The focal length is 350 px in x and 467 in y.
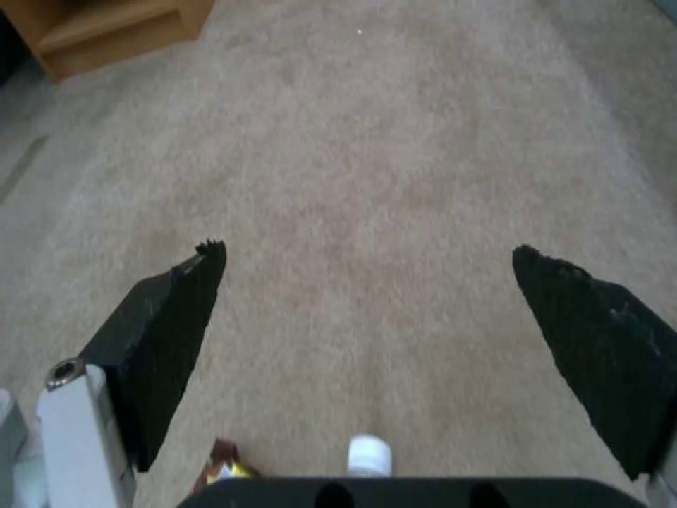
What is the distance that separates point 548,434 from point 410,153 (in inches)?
10.89

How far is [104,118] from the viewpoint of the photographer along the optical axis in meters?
0.691

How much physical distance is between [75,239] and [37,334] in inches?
4.84

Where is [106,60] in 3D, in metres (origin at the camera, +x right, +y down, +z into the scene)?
(-0.572, -0.357, 0.830)

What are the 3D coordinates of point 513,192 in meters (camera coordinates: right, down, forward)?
(0.187, -0.051, 0.369)

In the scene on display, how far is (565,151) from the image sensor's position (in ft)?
1.245

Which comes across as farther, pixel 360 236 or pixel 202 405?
pixel 360 236

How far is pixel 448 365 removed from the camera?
0.959 feet

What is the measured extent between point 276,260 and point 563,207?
0.306m

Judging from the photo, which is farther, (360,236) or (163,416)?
(360,236)

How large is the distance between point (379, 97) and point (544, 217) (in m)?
0.265

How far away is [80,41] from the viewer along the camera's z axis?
80.6cm

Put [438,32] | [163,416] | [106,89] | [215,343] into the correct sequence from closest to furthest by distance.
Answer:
[163,416]
[215,343]
[438,32]
[106,89]

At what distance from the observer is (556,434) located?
25.0 cm

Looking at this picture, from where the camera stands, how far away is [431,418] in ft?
0.900

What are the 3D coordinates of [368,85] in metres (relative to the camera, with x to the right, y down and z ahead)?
(0.045, -0.199, 0.533)

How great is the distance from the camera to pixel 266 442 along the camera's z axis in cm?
29.5

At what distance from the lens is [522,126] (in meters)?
0.414

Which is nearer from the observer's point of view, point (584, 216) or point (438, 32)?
point (584, 216)

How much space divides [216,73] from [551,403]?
68.4 cm

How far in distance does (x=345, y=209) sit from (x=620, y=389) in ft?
1.134

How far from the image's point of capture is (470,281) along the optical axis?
1.074ft

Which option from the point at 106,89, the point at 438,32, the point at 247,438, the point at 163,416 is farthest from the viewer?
the point at 106,89
